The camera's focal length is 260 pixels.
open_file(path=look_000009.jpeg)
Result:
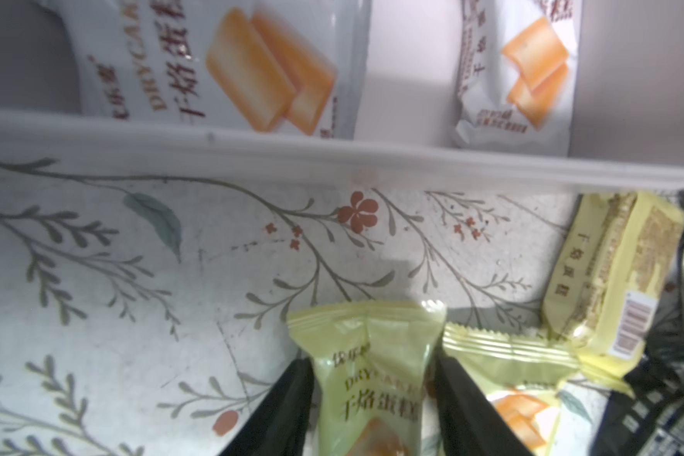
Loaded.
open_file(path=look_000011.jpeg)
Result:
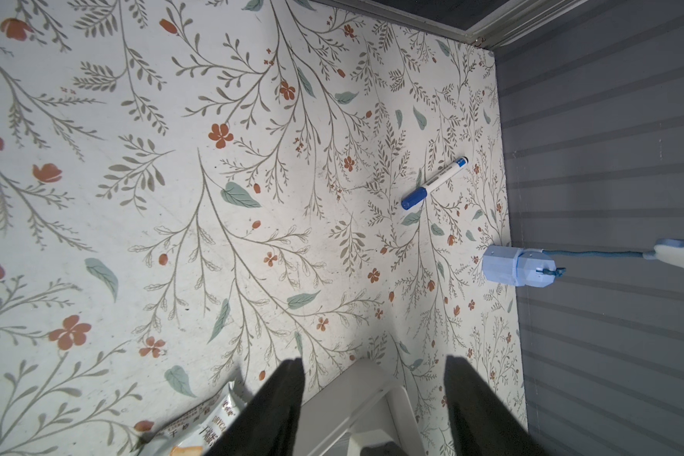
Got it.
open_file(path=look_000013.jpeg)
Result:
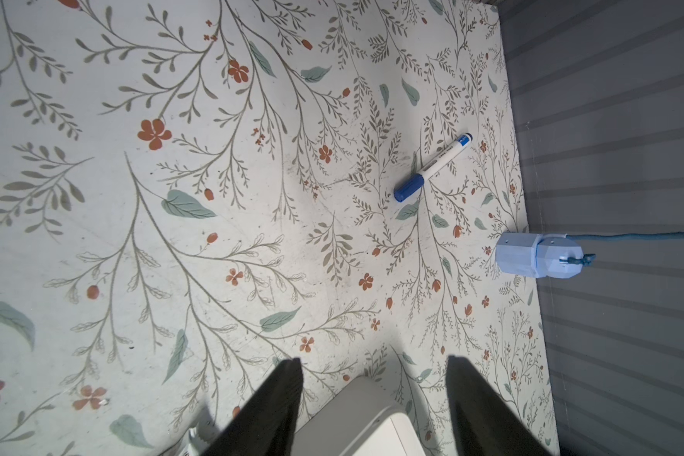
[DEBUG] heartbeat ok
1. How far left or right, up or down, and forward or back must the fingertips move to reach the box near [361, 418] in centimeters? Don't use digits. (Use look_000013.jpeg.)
one centimetre to the left, fifteen centimetres down and seven centimetres forward
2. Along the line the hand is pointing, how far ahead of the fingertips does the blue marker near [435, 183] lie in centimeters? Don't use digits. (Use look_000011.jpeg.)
twenty-eight centimetres
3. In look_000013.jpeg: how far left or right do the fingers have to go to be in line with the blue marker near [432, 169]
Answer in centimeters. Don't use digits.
seven centimetres to the right
